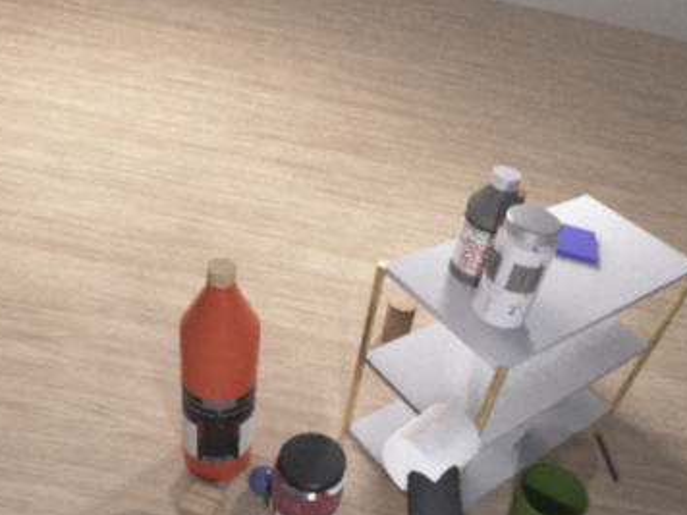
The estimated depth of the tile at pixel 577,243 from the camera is 84.0 centimetres.
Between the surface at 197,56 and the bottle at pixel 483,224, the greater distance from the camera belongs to the surface at 197,56.
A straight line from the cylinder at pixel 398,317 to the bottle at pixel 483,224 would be 36.5 centimetres long.
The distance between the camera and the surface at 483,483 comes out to 86.4 centimetres.
